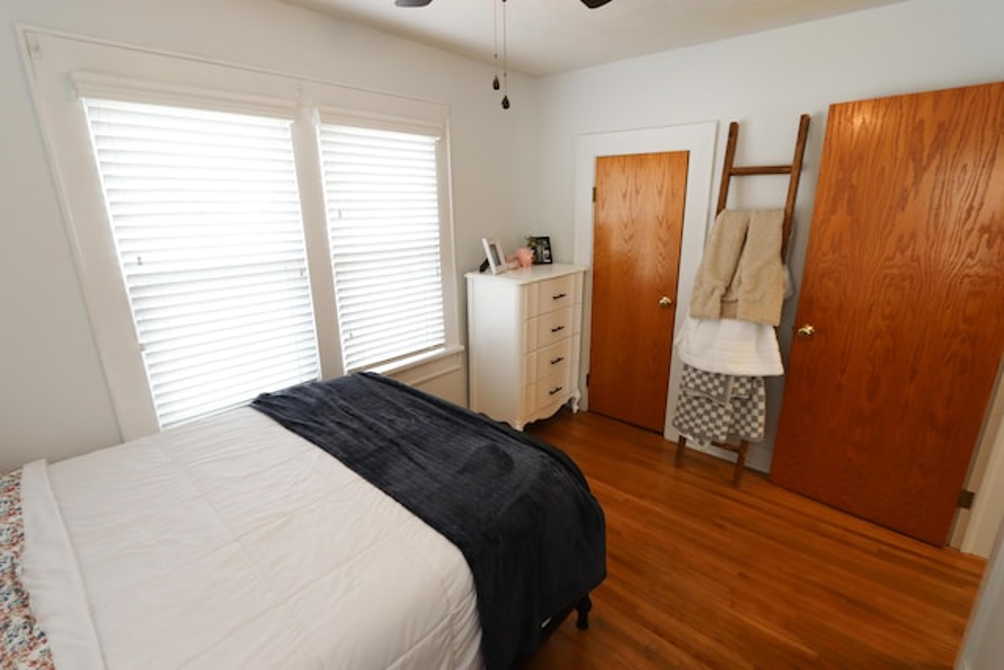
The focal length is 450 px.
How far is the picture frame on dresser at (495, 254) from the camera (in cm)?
290.1
